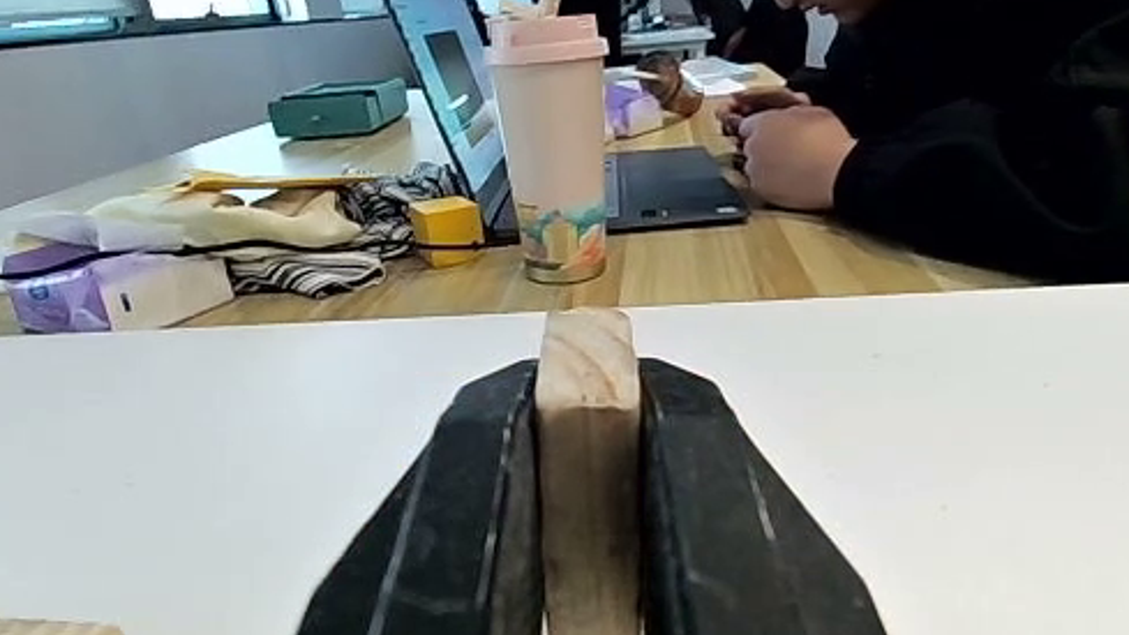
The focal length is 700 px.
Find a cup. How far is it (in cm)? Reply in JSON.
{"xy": [546, 63], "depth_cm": 45.4}
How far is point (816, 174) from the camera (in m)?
0.600
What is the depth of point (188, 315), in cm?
51.3
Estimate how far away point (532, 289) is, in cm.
51.2
